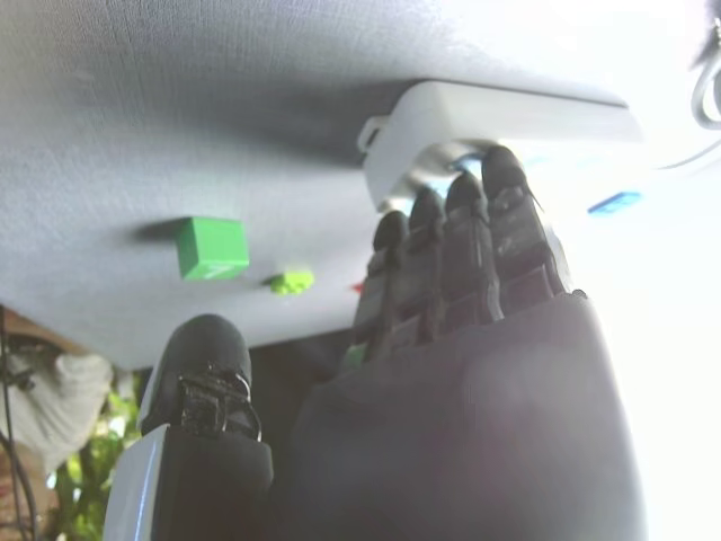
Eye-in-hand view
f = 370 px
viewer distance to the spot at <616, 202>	43.1 cm
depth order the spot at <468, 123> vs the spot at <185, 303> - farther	the spot at <185, 303>
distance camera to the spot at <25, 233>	19.5 cm
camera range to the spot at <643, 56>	18.7 cm
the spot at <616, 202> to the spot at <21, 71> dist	50.0 cm
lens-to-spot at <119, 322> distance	40.8 cm
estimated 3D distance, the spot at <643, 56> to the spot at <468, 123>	11.2 cm
